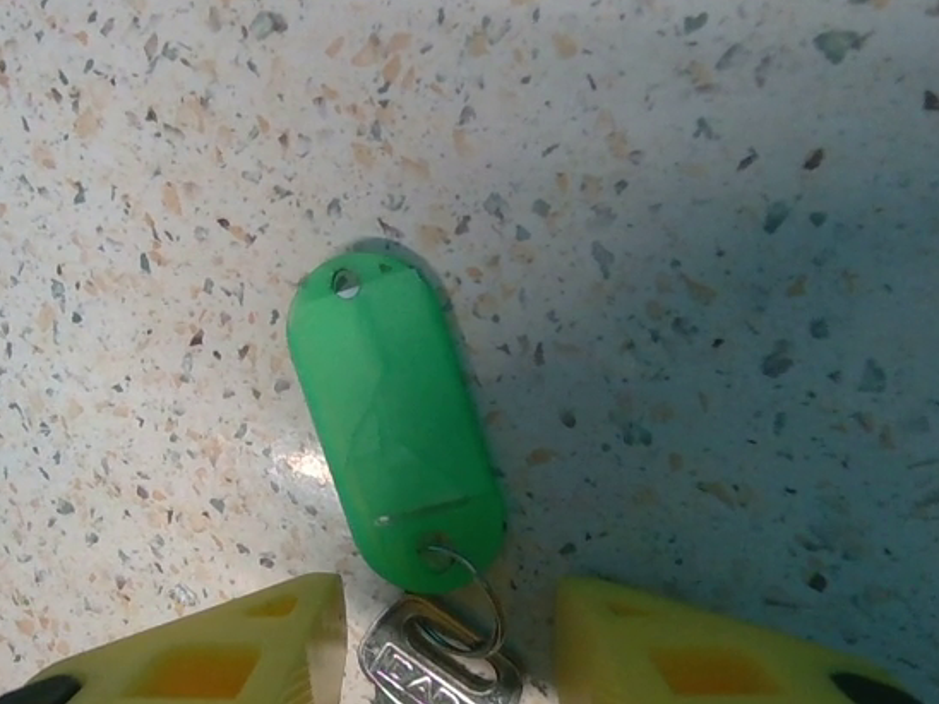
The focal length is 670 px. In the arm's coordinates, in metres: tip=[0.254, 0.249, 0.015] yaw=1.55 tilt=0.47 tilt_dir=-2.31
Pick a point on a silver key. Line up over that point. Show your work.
Silver key: at (429, 703)
Spot straight below the gripper: (451, 601)
Offset right in the image ≈ -0.005 m
Offset up in the image ≈ -0.019 m
Image right, in the arm's axes = (cos(yaw), sin(yaw)) = (cos(1.55), sin(1.55)) = (0.021, 1.000)
Image up, in the arm's axes = (-sin(yaw), cos(yaw)) = (-1.000, 0.021)
Move = offset right · image right + offset up · image up = -0.005 · (0.021, 1.000) + (-0.019) · (-1.000, 0.021) = (0.019, -0.005) m
Target = tip + move = (0.254, 0.249) + (0.019, -0.005) = (0.273, 0.244) m
Length of the move = √(0.019² + (-0.005)²) = 0.01965 m
Lined up before the move (within 0.02 m)? 0.01965 < 0.02, so yes
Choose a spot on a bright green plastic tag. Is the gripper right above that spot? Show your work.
Bright green plastic tag: at (369, 334)
Spot straight below the gripper: (451, 601)
Offset right in the image ≈ -0.011 m
Offset up in the image ≈ 0.038 m
Image right, in the arm's axes = (cos(yaw), sin(yaw)) = (cos(1.55), sin(1.55)) = (0.021, 1.000)
Image up, in the arm's axes = (-sin(yaw), cos(yaw)) = (-1.000, 0.021)
Move = offset right · image right + offset up · image up = -0.011 · (0.021, 1.000) + 0.038 · (-1.000, 0.021) = (-0.038, -0.010) m
Target = tip + move = (0.254, 0.249) + (-0.038, -0.010) = (0.216, 0.239) m
Length of the move = √((-0.038)² + (-0.010)²) = 0.039 m
Lined up (within 0.02 m)? 0.039 ≥ 0.02, so no
